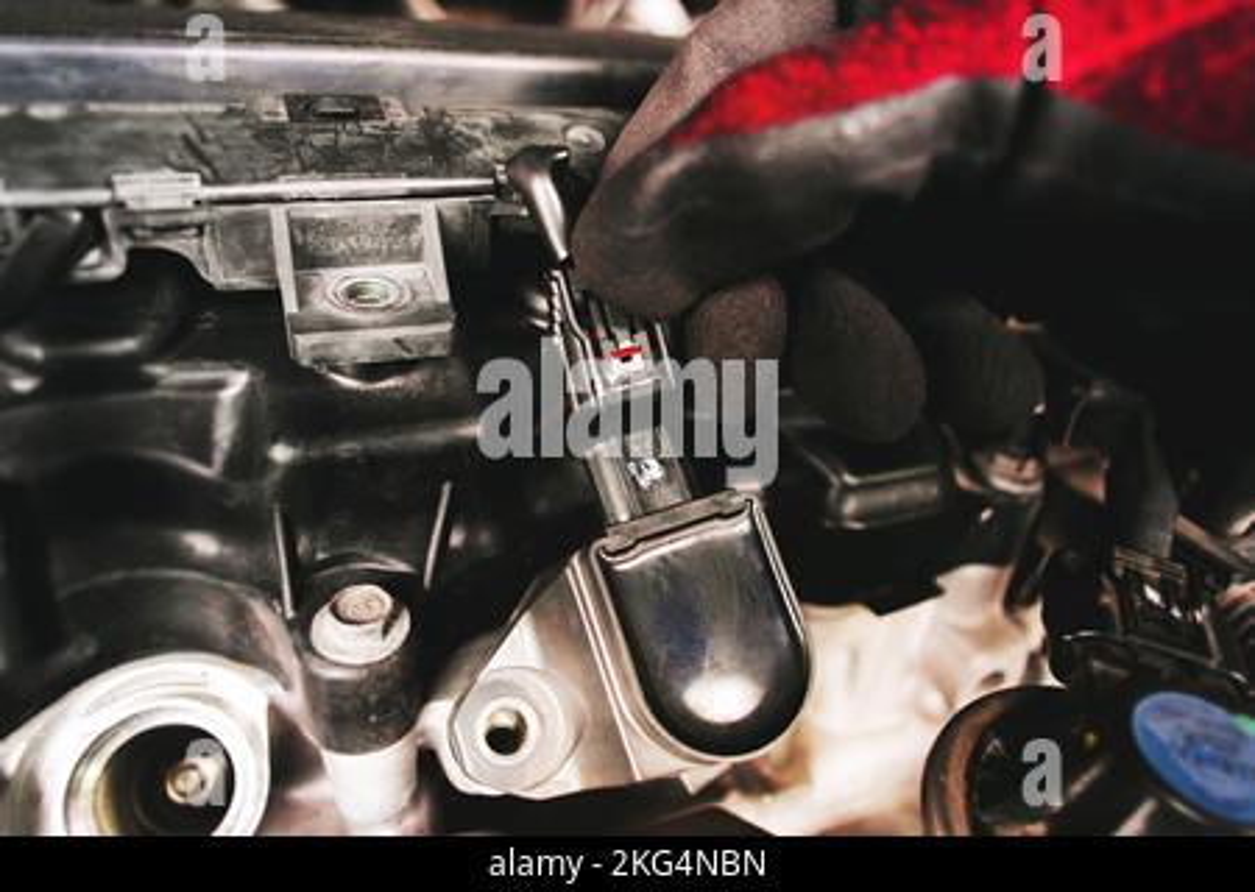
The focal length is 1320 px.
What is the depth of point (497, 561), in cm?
26.6
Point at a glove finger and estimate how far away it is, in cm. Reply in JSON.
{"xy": [852, 358], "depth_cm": 23.1}
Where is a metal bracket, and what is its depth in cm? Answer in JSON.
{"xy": [363, 282], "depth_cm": 23.7}
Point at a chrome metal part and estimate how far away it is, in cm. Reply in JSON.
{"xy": [628, 678], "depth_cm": 21.5}
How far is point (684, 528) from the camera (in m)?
0.225
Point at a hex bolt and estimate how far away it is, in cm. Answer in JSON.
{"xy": [361, 625], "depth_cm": 22.2}
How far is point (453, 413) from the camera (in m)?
0.257
